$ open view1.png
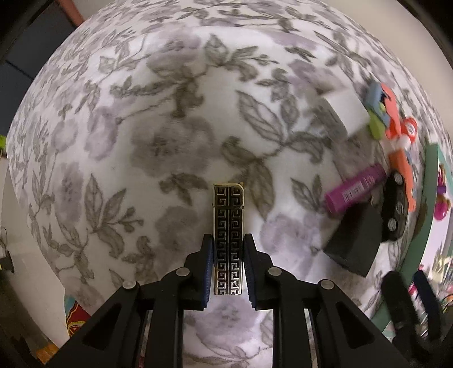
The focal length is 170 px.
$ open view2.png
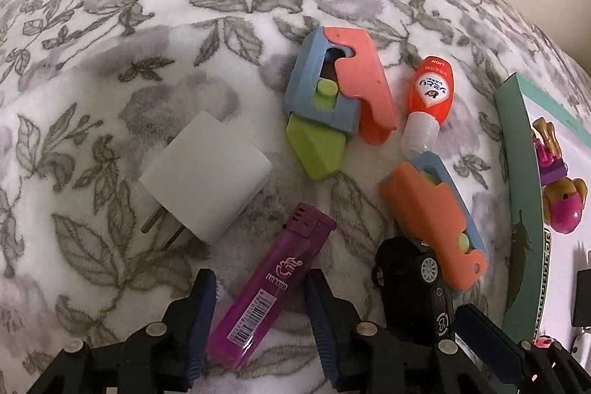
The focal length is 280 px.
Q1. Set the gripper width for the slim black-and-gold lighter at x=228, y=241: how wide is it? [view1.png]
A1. 1.9 centimetres.

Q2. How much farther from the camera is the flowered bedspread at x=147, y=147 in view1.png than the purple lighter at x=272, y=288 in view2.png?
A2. 2.0 centimetres.

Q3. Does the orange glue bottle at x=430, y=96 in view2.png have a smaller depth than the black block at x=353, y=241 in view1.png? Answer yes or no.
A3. No.

